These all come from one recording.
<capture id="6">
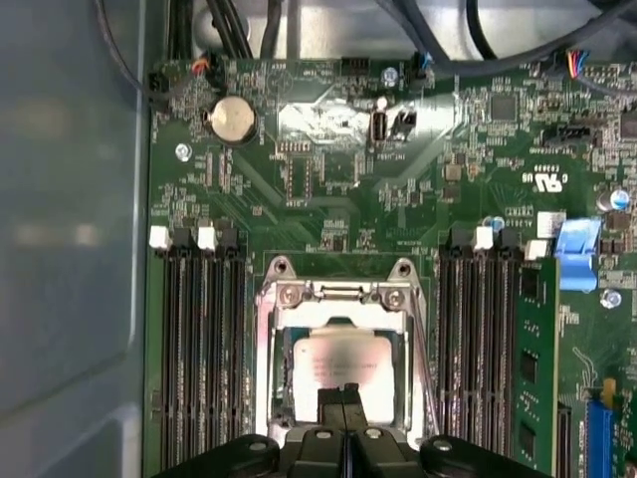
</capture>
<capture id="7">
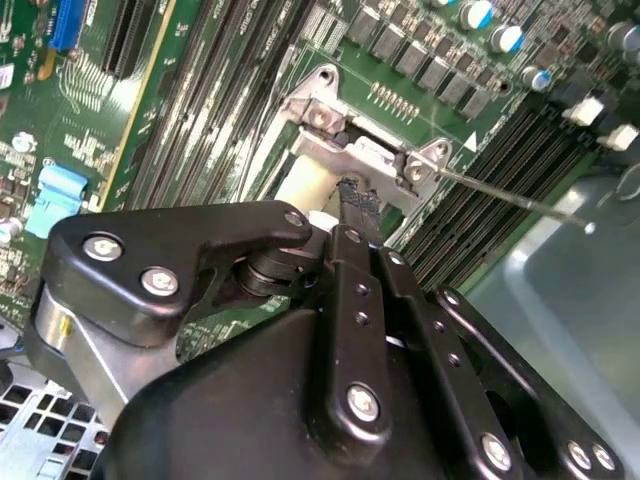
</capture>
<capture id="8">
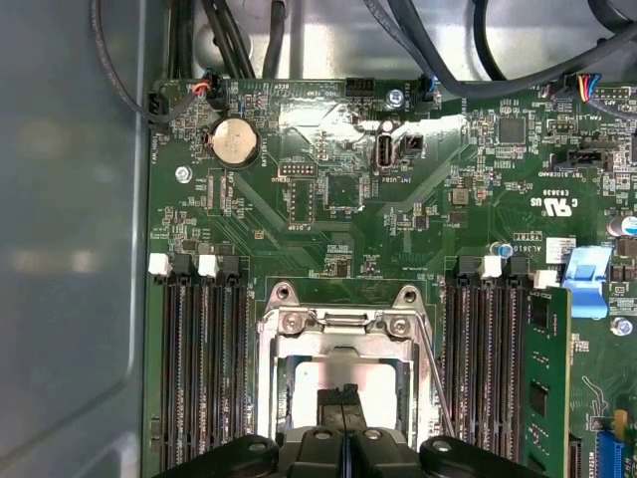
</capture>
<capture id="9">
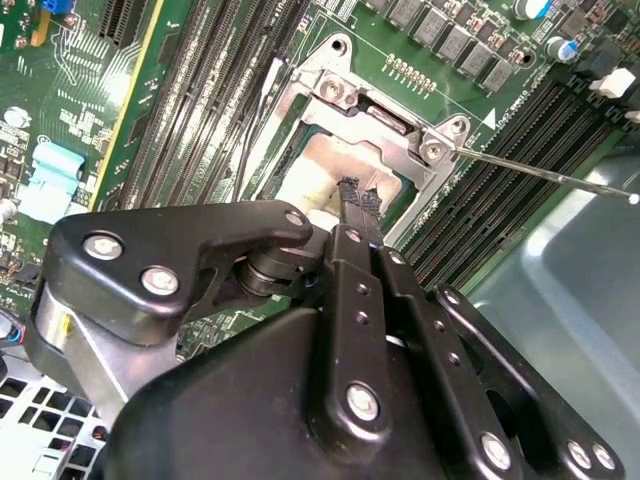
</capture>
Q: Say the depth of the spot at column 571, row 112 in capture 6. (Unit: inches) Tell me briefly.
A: Maybe 7.0in.
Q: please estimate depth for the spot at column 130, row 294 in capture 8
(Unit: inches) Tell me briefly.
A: Estimated at 6.7in.
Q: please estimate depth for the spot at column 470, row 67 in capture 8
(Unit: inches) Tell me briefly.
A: It's roughly 7.4in from the lens.
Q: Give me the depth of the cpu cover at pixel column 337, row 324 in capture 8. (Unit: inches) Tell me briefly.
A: About 6.7in from the camera.
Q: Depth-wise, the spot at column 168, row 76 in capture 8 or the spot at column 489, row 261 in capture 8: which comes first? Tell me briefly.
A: The spot at column 489, row 261 in capture 8 is closer.
